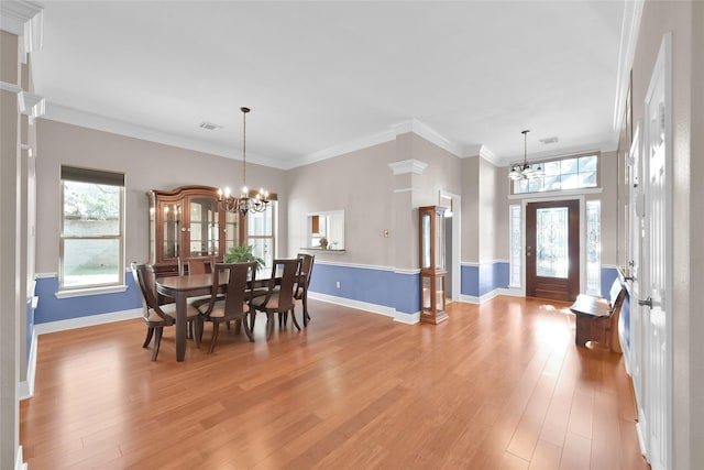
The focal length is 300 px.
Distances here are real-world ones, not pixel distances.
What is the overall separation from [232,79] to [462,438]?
3.93 meters

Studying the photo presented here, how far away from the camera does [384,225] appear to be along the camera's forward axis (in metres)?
5.01

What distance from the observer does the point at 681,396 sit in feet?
3.62

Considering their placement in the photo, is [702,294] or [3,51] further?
[3,51]

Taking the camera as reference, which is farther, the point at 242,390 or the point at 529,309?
the point at 529,309

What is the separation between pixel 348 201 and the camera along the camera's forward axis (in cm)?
557

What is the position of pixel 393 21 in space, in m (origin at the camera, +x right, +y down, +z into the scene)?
(0.34, -1.74, 2.43)

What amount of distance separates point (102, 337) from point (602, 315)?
606 cm

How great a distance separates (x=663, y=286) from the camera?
135 centimetres

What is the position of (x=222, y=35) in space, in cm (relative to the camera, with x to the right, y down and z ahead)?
(-113, -174, 260)

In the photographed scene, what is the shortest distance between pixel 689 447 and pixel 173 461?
2.37 meters

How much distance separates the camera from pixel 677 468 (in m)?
1.18

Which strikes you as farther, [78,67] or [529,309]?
[529,309]

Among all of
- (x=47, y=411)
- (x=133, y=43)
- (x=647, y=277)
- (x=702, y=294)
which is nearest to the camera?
(x=702, y=294)

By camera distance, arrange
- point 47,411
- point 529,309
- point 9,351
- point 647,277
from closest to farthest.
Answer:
point 9,351 → point 647,277 → point 47,411 → point 529,309

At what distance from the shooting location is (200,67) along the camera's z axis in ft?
10.1

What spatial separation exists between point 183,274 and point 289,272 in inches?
74.6

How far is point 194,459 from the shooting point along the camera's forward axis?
175 centimetres

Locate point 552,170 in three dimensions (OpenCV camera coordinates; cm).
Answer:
(410, -133, 609)

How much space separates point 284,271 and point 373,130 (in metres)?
2.71

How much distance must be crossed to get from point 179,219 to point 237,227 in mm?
1053

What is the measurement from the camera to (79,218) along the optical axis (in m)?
4.26

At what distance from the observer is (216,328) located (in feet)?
11.2
